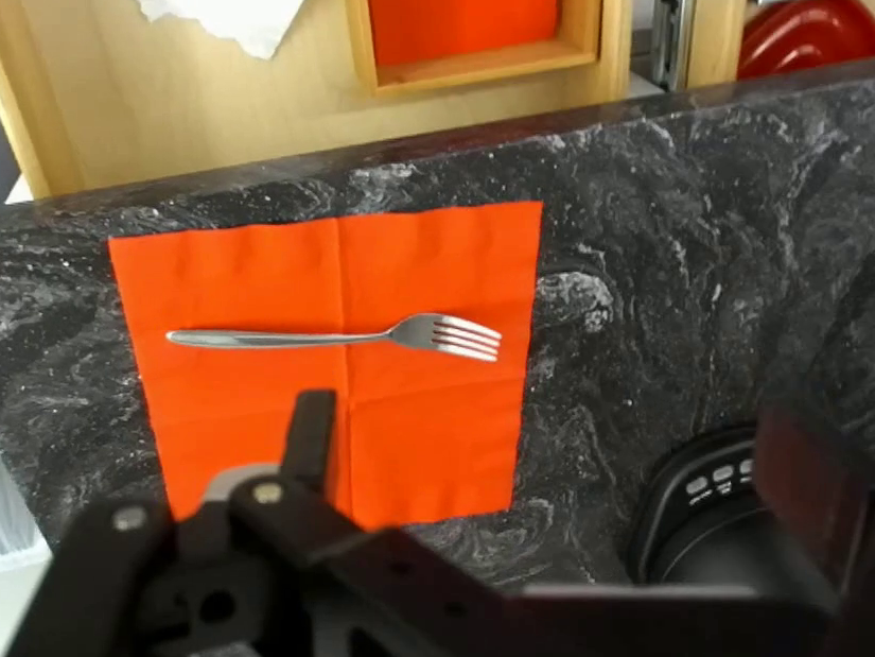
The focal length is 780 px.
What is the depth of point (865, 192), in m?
0.494
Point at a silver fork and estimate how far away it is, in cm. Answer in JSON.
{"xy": [435, 331], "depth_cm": 48.6}
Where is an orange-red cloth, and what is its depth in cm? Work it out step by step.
Location: (327, 276)
Opposite edges: (144, 391), (526, 357)
Span in pixels = √((526 − 144)² + (391 − 357)²) = 384 px
Physical span ≈ 24.2 cm
Depth = focal length × physical span ÷ span in pixels = 780 × 24.2 ÷ 384 = 49.2 cm
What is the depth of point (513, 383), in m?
0.525
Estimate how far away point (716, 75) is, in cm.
52.3
